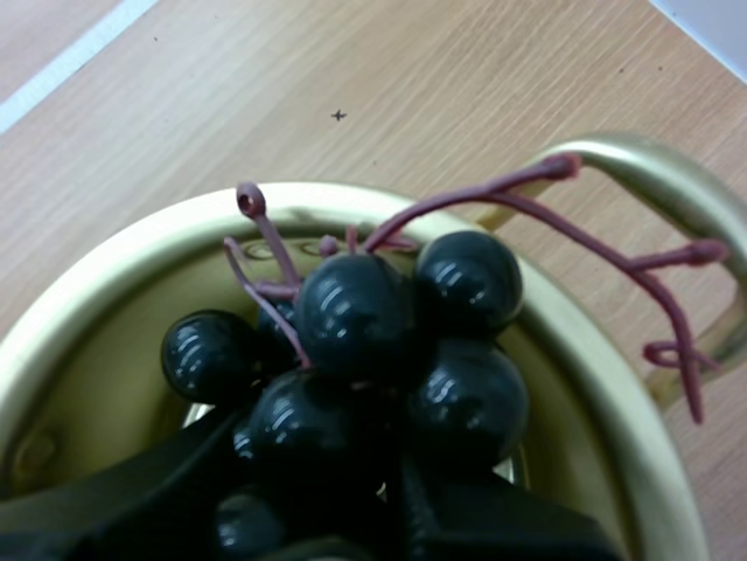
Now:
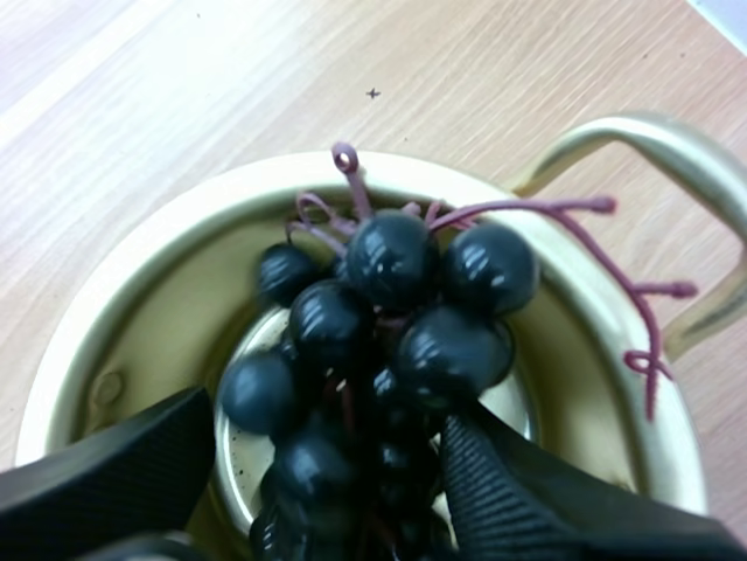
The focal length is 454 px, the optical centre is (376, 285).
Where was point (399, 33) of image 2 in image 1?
[365, 52]
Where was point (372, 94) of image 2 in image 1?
[338, 115]
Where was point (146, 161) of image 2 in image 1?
[101, 193]
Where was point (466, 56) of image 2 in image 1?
[435, 74]
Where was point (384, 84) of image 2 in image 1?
[350, 105]
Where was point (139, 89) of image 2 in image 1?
[94, 117]
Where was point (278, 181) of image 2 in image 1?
[216, 218]
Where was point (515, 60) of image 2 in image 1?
[486, 77]
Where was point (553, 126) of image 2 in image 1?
[529, 145]
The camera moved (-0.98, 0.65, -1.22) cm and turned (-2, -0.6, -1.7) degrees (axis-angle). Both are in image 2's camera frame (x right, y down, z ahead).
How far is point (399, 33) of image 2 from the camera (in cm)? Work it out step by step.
Same point in image 1: (365, 52)
Lens distortion: small
With the camera's turn undone = (365, 52) rotated by (2, 0.6, 1.7) degrees = (377, 31)
Disparity in x = 377 - 399 = -22 px
Pixels from centre = 377 - 376 = 1 px
Depth = (focal length * move right - pixels from centre * move ahead) / disparity = (454 * (-0.98) - 1 * (-1.22)) / (-22) = (-444.92 - (-1.22)) / (-22) = -443.7 / (-22) = 20.2 cm
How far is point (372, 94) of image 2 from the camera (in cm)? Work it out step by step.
Same point in image 1: (338, 115)
Lens distortion: small
With the camera's turn undone = (338, 115) rotated by (2, 0.6, 1.7) degrees = (348, 96)
Disparity in x = 348 - 372 = -24 px
Pixels from centre = 348 - 376 = -28 px
Depth = (focal length * move right - pixels from centre * move ahead) / disparity = (454 * (-0.98) - (-28) * (-1.22)) / (-24) = (-444.92 - 34.16) / (-24) = -479.08 / (-24) = 20.0 cm
